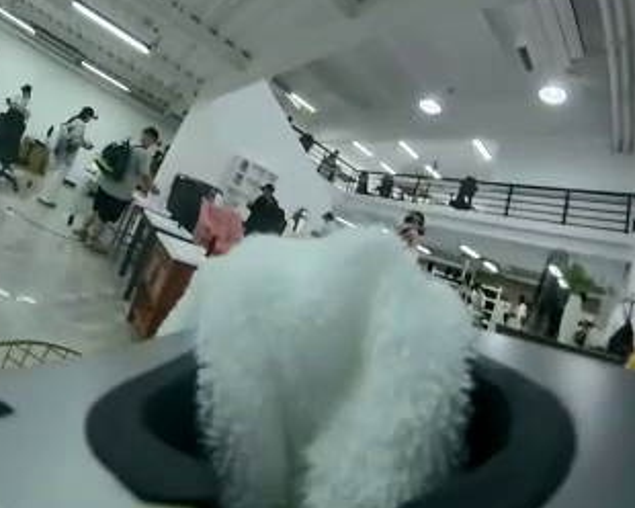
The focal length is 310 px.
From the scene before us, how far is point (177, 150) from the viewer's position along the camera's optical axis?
446.5cm

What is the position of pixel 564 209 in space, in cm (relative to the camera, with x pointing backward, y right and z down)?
(-506.4, 482.3, -59.6)

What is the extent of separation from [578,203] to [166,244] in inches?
266.05

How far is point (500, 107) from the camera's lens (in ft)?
18.204

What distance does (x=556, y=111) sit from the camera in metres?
4.818

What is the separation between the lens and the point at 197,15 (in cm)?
250.1

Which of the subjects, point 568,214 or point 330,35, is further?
point 568,214

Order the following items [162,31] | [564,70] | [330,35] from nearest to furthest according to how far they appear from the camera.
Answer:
[330,35] < [162,31] < [564,70]

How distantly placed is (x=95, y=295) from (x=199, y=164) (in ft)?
10.075

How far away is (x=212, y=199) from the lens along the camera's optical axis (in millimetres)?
4389

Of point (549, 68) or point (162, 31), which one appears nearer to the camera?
point (162, 31)

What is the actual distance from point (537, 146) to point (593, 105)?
145.5cm

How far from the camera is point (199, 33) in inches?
106.62

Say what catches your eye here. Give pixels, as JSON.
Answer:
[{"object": "towel", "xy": [330, 404]}]

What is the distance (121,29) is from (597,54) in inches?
280.16

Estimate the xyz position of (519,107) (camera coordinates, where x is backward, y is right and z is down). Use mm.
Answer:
(-5277, 4332, -2877)

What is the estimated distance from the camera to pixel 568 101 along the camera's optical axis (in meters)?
4.481

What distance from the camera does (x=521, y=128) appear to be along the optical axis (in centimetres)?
540.9
